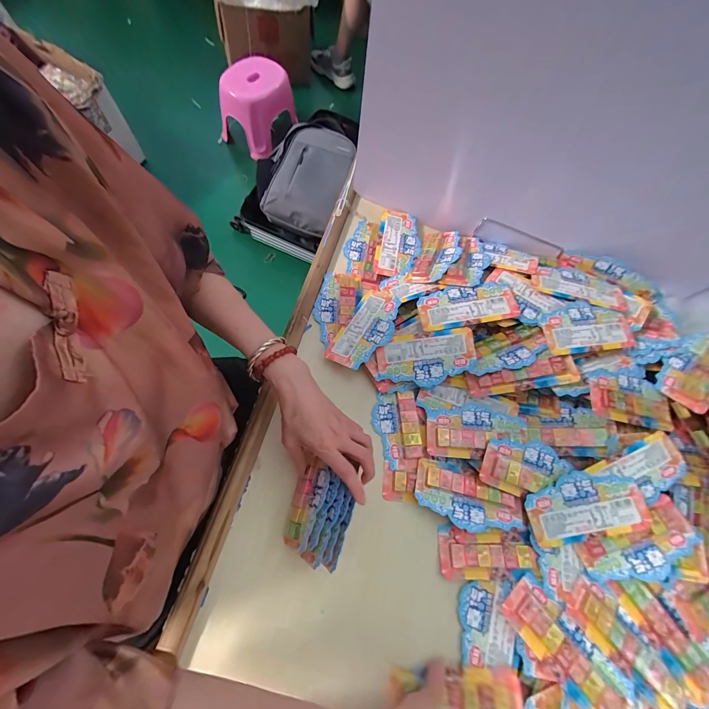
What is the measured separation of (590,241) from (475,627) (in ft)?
1.907

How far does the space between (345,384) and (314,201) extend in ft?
3.063

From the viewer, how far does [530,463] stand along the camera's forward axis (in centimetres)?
44.3

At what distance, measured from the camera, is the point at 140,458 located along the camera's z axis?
0.228 metres

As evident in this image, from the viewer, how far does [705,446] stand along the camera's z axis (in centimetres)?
46.6

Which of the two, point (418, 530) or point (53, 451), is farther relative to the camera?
point (418, 530)

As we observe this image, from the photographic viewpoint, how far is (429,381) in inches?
18.71

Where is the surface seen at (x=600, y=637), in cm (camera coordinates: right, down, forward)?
(28.7, 33.1, 37.2)

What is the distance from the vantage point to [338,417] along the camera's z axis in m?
0.397

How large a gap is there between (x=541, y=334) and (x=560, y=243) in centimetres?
18.1

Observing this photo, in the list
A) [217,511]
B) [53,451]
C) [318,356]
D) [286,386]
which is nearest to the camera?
[53,451]

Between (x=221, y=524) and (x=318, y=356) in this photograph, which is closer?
(x=221, y=524)

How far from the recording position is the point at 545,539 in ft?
1.349

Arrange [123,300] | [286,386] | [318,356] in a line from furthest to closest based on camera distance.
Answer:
1. [318,356]
2. [286,386]
3. [123,300]

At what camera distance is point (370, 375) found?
485 mm

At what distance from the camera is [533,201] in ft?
1.538

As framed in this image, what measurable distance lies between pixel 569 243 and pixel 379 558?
1.876 ft

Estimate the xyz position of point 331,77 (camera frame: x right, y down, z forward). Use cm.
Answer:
(-12.0, -144.3, 166.3)

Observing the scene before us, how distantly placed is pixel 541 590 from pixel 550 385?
26.2 cm

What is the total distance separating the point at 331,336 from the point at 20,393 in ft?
1.254

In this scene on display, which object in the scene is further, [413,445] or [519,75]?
[413,445]

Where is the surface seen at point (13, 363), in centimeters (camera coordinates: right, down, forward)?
(-16.1, 0.4, 15.1)

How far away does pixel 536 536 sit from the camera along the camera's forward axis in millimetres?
415
